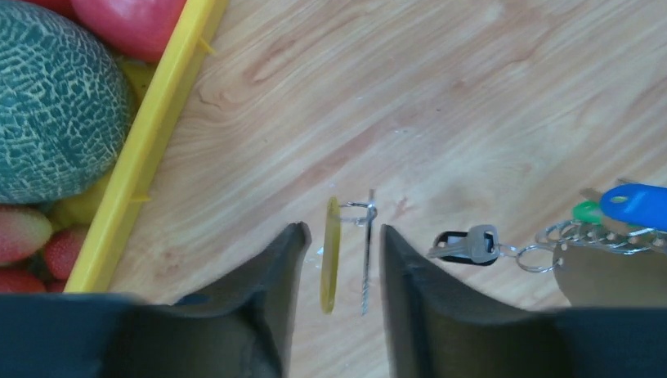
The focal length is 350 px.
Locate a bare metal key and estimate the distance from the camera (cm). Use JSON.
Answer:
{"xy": [368, 252], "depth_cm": 29.1}

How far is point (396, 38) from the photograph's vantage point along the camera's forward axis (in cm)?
28.6

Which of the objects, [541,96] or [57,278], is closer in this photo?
[57,278]

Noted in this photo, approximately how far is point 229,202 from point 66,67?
137mm

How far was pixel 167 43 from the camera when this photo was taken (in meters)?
0.235

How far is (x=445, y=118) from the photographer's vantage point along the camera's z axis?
0.288m

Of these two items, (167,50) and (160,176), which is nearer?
(167,50)

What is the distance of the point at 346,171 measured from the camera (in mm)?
290

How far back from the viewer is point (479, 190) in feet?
0.952

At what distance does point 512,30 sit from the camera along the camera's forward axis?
0.938 feet

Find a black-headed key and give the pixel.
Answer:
(464, 244)

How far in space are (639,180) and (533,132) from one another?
0.102 metres

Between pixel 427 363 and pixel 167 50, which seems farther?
pixel 167 50

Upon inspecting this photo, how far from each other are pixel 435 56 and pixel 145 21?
211 mm

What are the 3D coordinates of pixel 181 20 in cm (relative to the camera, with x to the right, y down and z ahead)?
(-9.5, -10.5, 22.3)

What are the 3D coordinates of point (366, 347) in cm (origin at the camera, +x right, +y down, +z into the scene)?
(2.8, 13.3, 29.5)

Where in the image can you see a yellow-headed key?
[329,254]

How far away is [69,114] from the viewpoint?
0.643 feet

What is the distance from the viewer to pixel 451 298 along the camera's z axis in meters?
0.082

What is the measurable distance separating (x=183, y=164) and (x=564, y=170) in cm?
31.6
